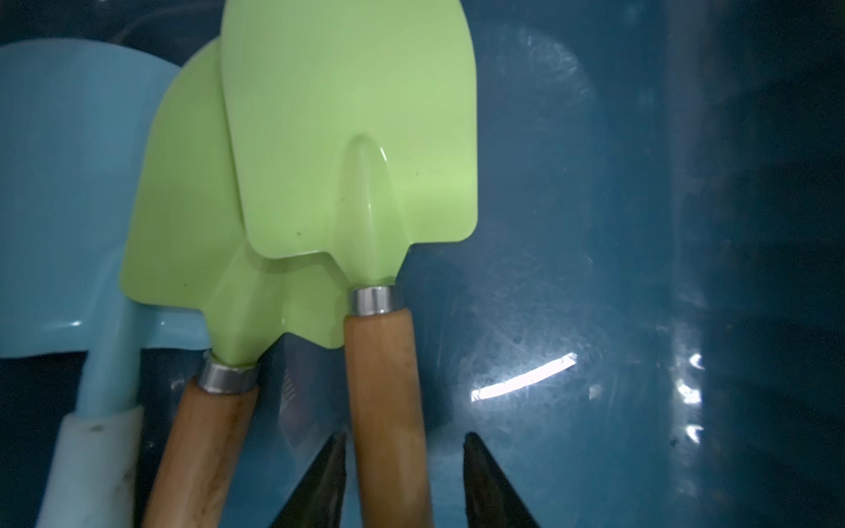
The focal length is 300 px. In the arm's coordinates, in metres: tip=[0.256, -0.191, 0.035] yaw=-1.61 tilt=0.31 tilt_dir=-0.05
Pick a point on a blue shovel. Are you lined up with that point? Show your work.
Blue shovel: pixel (67, 182)
Going straight down, the gripper lands at: (410, 423)
Error right in the picture ≈ -0.088 m
Error up in the picture ≈ 0.071 m
Picture right, in the arm's axes = (cos(yaw), sin(yaw)) = (cos(-1.61), sin(-1.61)) = (-0.039, -0.999)
Picture up, in the arm's axes = (-sin(yaw), cos(yaw)) = (0.999, -0.039)
Move = error right × picture right + error up × picture up = -0.088 × (-0.039, -0.999) + 0.071 × (0.999, -0.039) = (0.074, 0.085) m
New position = tip + move = (0.256, -0.191) + (0.074, 0.085) = (0.330, -0.106) m
Length of the move = √(0.074² + 0.085²) = 0.113 m
Lined up (within 0.02 m)? 0.113 ≥ 0.02, so no
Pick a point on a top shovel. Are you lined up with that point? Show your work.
Top shovel: pixel (356, 137)
Going straight down, the gripper lands at: (410, 423)
Error right in the picture ≈ -0.014 m
Error up in the picture ≈ 0.084 m
Picture right, in the arm's axes = (cos(yaw), sin(yaw)) = (cos(-1.61), sin(-1.61)) = (-0.039, -0.999)
Picture up, in the arm's axes = (-sin(yaw), cos(yaw)) = (0.999, -0.039)
Move = error right × picture right + error up × picture up = -0.014 × (-0.039, -0.999) + 0.084 × (0.999, -0.039) = (0.084, 0.011) m
New position = tip + move = (0.256, -0.191) + (0.084, 0.011) = (0.340, -0.180) m
Length of the move = √(0.084² + 0.011²) = 0.085 m
Lined up (within 0.02 m)? 0.085 ≥ 0.02, so no
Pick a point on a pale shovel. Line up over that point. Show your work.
Pale shovel: pixel (182, 205)
Going straight down, the gripper lands at: (410, 423)
Error right in the picture ≈ -0.064 m
Error up in the picture ≈ 0.066 m
Picture right, in the arm's axes = (cos(yaw), sin(yaw)) = (cos(-1.61), sin(-1.61)) = (-0.039, -0.999)
Picture up, in the arm's axes = (-sin(yaw), cos(yaw)) = (0.999, -0.039)
Move = error right × picture right + error up × picture up = -0.064 × (-0.039, -0.999) + 0.066 × (0.999, -0.039) = (0.068, 0.061) m
New position = tip + move = (0.256, -0.191) + (0.068, 0.061) = (0.324, -0.130) m
Length of the move = √(0.068² + 0.061²) = 0.091 m
Lined up before moving (within 0.02 m)? 0.091 ≥ 0.02, so no
